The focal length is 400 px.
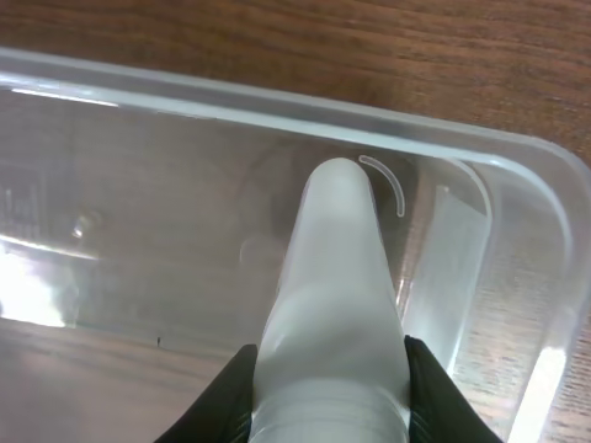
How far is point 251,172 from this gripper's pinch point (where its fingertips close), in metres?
0.100

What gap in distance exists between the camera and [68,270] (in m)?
0.197

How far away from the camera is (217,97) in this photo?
16.8 cm

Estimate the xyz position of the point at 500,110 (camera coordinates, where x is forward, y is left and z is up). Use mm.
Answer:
(157, -83, 45)

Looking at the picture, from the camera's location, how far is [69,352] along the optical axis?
21.0 centimetres

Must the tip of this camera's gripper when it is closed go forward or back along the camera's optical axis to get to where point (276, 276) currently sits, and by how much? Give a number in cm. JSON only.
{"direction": "forward", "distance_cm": 9.1}

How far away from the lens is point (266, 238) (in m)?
0.181

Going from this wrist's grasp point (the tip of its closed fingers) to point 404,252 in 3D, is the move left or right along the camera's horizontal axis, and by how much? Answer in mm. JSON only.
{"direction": "right", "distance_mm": 45}

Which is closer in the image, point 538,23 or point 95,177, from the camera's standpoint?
point 538,23

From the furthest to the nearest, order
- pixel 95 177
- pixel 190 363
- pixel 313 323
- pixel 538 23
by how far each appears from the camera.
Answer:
pixel 190 363 > pixel 95 177 > pixel 538 23 > pixel 313 323

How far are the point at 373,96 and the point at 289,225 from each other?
0.214 feet

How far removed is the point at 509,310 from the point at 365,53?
0.426ft

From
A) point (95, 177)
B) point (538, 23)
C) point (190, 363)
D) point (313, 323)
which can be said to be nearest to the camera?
point (313, 323)

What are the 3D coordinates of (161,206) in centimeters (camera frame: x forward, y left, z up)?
(18.3, 6.0, 0.7)

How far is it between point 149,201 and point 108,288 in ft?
0.166

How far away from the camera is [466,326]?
0.597 ft

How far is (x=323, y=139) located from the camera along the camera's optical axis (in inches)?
6.56

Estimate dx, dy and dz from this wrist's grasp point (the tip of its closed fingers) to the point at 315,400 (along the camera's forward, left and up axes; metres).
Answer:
(-0.025, 0.000, 0.003)

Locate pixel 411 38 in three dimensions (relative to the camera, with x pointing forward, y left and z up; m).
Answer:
(0.154, -0.046, 0.072)

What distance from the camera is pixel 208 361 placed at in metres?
0.203

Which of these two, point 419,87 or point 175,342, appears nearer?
point 419,87

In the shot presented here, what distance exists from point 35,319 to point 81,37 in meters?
0.139

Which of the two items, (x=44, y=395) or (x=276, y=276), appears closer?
(x=276, y=276)

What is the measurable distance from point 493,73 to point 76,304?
217 mm

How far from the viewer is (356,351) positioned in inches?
2.93

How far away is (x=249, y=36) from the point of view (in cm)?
16.0

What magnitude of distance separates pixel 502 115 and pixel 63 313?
0.735 ft
